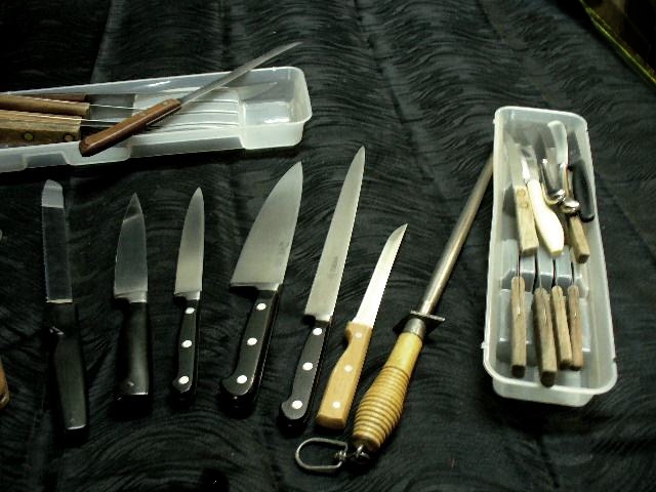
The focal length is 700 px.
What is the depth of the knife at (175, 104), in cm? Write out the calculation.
Opposite edges: (79, 149), (297, 46)
True size across the line of sight ≈ 26.8 cm
Apparent size = √((297 - 79)² + (149 - 46)²) = 241 px
Distance = focal length × true size / apparent size = 700 × 26.8 / 241 = 77.8 cm
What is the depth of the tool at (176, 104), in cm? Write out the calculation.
Opposite edges: (79, 150), (298, 44)
True size across the line of sight ≈ 27.1 cm
Apparent size = √((298 - 79)² + (150 - 44)²) = 243 px
Distance = focal length × true size / apparent size = 700 × 27.1 / 243 = 78.1 cm
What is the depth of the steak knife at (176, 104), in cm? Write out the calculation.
Opposite edges: (80, 152), (300, 42)
True size across the line of sight ≈ 27.3 cm
Apparent size = √((300 - 80)² + (152 - 42)²) = 246 px
Distance = focal length × true size / apparent size = 700 × 27.3 / 246 = 77.7 cm
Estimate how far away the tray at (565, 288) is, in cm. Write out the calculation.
Opposite edges: (548, 108), (548, 403)
True size across the line of sight ≈ 27.9 cm
Apparent size = 403 - 108 = 295 px
Distance = focal length × true size / apparent size = 700 × 27.9 / 295 = 66.2 cm
